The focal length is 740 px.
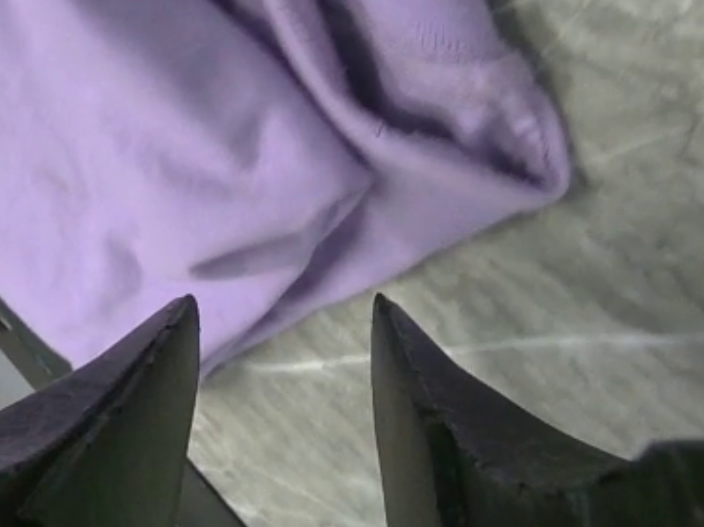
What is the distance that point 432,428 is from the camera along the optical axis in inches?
3.36

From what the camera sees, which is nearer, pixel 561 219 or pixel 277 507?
pixel 561 219

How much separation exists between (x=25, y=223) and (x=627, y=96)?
18.9cm

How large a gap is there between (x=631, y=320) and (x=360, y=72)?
7.7cm

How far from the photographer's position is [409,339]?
0.392 feet

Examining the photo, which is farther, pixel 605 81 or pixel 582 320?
pixel 582 320

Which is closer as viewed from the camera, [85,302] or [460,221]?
[460,221]

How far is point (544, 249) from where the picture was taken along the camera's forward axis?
0.532 feet

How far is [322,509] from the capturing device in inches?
11.83

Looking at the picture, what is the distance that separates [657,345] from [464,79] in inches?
2.75

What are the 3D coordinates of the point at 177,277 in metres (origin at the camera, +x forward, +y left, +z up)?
(0.171, 0.041, -0.003)

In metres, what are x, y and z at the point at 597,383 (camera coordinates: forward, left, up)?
(0.174, -0.056, -0.027)

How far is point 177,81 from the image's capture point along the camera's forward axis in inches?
5.76

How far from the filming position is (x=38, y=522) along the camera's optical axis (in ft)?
0.21

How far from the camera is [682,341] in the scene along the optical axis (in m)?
0.15

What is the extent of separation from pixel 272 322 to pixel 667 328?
0.366 feet

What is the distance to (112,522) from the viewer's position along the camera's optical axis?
0.09 meters
